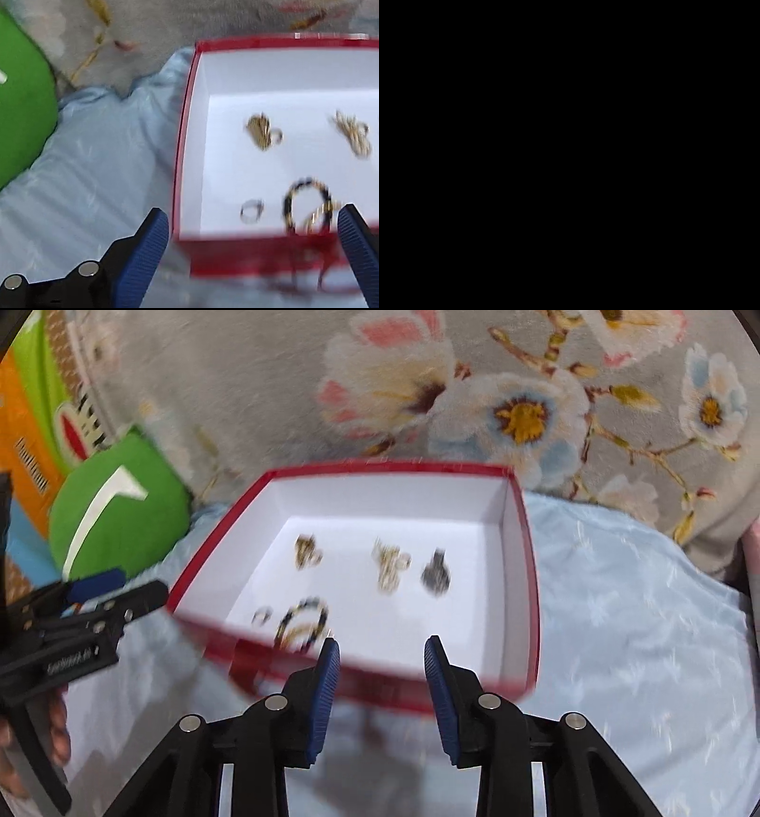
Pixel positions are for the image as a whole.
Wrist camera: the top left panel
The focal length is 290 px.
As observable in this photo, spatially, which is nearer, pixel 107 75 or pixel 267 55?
pixel 267 55

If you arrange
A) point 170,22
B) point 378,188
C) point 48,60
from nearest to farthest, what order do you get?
point 378,188 → point 170,22 → point 48,60

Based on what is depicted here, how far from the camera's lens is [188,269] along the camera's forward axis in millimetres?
248

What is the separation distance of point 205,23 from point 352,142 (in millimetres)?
247

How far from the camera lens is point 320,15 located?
12.96 inches

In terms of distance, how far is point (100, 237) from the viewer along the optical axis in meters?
0.285

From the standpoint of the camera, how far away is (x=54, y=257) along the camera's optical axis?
0.274 m

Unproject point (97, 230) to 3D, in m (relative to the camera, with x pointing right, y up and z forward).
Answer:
(-0.101, -0.081, 0.292)

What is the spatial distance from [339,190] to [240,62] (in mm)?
195

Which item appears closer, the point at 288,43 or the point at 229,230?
the point at 229,230

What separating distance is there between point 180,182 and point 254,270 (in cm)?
10.2

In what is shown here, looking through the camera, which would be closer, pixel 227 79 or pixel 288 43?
pixel 288 43

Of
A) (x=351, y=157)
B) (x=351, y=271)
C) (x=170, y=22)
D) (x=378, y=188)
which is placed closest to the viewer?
(x=351, y=271)

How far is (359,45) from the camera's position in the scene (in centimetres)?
29.6

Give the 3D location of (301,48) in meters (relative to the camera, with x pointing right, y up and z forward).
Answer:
(0.133, 0.129, 0.317)

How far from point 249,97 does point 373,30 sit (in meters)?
0.221

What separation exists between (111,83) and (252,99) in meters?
0.229

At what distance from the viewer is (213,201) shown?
0.294 meters

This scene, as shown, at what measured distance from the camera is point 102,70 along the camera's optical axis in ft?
1.403

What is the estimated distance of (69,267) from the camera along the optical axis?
0.265 metres

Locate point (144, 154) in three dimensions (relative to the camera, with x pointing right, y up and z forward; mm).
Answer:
(-53, -1, 335)

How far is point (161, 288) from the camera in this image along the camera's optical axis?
0.240 m

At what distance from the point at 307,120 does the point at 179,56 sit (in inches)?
7.77
